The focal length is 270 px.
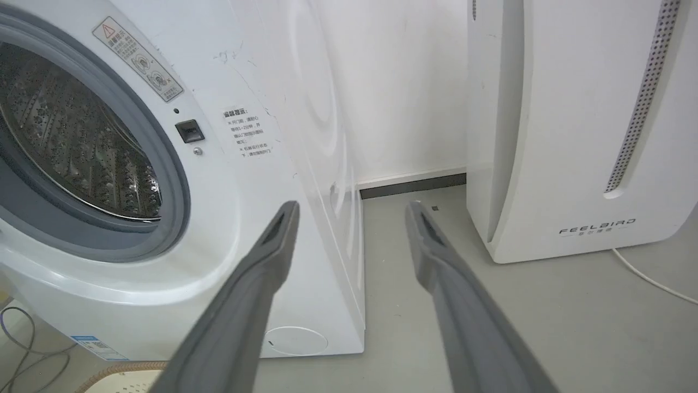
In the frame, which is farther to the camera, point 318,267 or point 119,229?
point 119,229

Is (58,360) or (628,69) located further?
(58,360)

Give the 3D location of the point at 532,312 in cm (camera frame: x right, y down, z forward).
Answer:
(35.8, 23.0, 50.8)

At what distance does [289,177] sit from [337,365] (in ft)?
1.382

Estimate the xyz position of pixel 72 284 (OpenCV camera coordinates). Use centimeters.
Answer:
(-46.2, 15.3, 42.9)

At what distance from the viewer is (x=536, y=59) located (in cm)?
34.4

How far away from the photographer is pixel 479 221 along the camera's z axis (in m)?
0.631

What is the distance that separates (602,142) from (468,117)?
24.1 cm

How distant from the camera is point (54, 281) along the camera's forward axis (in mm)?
421

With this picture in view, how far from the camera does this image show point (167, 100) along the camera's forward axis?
257 mm

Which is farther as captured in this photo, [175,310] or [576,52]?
[175,310]

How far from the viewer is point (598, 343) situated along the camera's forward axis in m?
0.438

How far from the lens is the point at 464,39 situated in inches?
24.68

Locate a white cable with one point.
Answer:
(648, 279)

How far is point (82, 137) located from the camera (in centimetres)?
52.9

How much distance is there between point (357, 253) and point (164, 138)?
0.429m

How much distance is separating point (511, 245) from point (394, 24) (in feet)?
1.845

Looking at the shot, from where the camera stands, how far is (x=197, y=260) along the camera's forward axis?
15.30 inches
